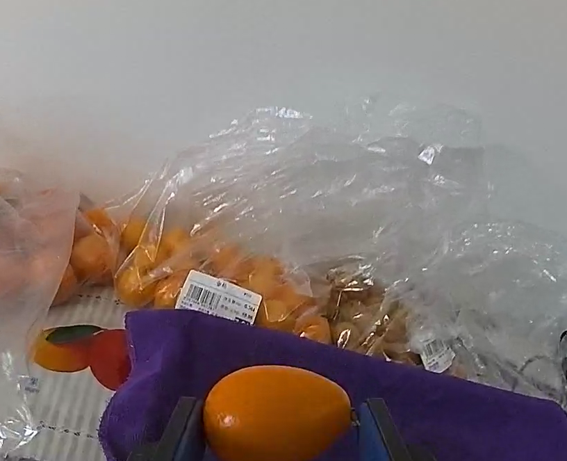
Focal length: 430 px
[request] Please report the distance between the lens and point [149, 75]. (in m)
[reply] Approximately 0.318 m.
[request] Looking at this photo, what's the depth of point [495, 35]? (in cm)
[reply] Approximately 31.9 cm.
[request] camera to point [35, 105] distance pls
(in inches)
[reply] Approximately 12.3 in.
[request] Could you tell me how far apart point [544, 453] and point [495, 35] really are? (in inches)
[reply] Approximately 14.2 in.
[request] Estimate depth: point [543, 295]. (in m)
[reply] Approximately 0.356 m.
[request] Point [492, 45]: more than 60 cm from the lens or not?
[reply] No.
